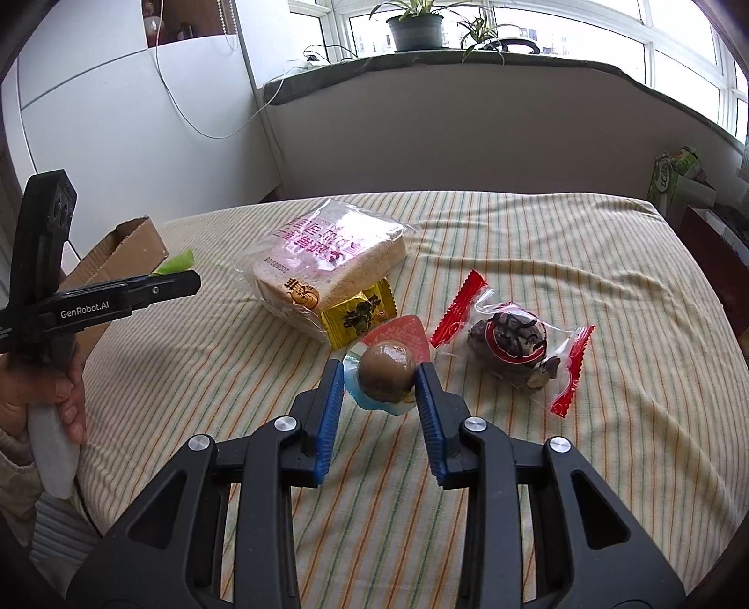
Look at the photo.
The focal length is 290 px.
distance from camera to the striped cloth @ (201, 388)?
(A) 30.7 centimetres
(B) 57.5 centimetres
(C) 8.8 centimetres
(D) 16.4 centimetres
D
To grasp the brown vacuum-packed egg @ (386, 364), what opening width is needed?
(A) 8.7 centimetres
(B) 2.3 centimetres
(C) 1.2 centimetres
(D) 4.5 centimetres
B
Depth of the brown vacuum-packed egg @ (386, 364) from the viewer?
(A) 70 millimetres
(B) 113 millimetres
B
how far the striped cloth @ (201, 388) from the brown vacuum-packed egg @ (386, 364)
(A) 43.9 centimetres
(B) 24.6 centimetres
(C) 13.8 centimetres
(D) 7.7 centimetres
C
